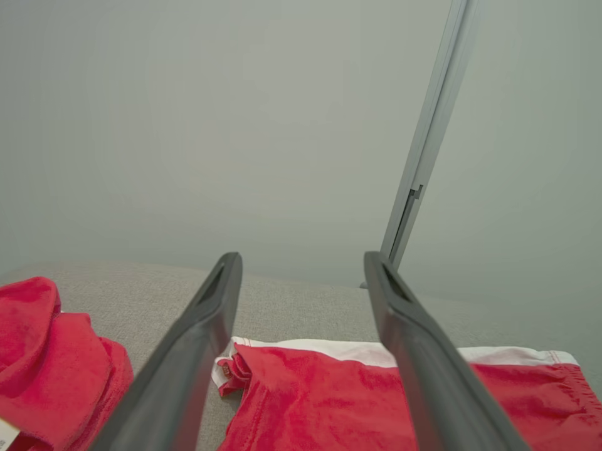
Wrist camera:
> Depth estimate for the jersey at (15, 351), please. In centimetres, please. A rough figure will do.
That's 21 cm.
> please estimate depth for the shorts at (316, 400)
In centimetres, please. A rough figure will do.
Roughly 24 cm.
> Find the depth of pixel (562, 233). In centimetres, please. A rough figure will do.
About 77 cm from the camera.
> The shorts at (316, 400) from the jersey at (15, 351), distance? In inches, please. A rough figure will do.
Close to 9 in.
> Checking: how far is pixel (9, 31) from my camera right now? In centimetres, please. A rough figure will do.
Around 53 cm.
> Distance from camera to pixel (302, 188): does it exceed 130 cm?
no
